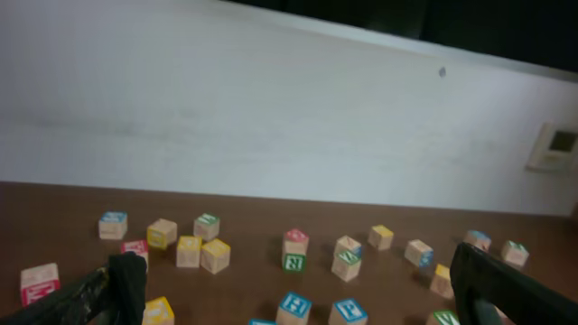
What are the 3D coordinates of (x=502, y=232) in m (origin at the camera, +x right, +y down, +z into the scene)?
(0.510, 0.166, 0.695)

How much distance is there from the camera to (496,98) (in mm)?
700

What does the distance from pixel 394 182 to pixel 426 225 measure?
0.402ft

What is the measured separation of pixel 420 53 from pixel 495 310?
657 millimetres

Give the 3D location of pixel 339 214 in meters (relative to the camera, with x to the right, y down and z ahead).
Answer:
(0.110, 0.114, 0.651)

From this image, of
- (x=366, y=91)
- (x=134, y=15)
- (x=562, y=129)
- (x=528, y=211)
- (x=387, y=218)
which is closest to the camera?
(x=134, y=15)

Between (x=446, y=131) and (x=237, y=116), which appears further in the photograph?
(x=446, y=131)

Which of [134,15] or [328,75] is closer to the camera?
[134,15]

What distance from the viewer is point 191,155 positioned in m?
0.609

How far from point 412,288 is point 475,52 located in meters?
0.574

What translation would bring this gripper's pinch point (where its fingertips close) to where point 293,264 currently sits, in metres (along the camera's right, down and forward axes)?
(0.007, 0.118, 0.345)

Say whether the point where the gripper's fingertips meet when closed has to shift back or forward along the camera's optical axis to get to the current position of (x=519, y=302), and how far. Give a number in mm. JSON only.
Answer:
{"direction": "back", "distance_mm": 30}

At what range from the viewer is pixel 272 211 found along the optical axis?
615 millimetres

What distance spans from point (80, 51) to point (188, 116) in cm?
20.9

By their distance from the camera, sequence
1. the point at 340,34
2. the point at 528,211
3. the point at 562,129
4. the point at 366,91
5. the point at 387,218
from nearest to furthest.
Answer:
the point at 340,34 → the point at 366,91 → the point at 387,218 → the point at 562,129 → the point at 528,211

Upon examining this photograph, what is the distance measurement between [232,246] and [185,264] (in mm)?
84

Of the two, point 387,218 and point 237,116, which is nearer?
point 237,116

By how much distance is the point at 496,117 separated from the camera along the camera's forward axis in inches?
28.28

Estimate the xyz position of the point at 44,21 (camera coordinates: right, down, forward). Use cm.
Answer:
(-41.0, -23.8, 48.7)

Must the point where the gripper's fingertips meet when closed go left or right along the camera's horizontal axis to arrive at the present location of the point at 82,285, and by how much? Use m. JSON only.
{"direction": "left", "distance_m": 0.048}

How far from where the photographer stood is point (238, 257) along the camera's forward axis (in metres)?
0.455

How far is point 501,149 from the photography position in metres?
0.754

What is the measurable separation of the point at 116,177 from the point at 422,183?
27.80 inches

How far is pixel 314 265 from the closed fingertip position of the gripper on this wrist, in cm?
39.4

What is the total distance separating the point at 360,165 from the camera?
693mm

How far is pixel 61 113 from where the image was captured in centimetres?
53.7

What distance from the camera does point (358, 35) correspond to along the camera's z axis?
593mm
